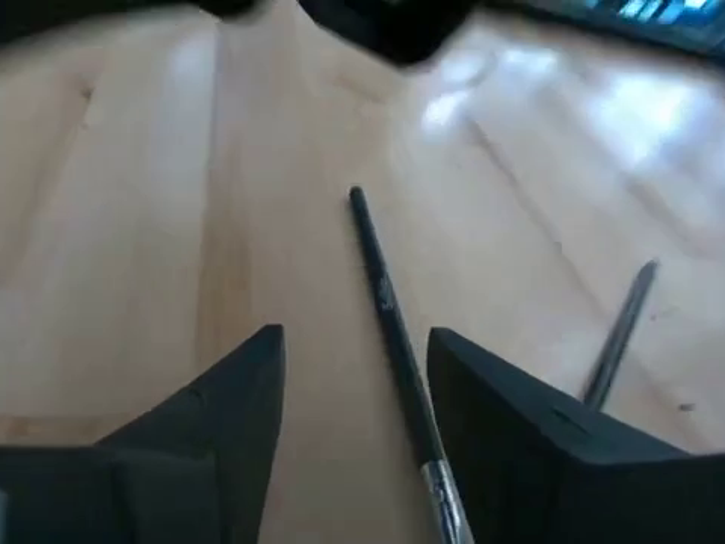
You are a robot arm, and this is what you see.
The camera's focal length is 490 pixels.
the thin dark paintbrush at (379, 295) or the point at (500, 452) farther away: the thin dark paintbrush at (379, 295)
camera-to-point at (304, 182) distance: 7.0 in
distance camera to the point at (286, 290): 5.4 in
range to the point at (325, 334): 5.1 in
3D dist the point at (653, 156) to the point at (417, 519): 11.6 in
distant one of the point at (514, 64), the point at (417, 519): the point at (514, 64)
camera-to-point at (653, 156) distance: 12.3 in
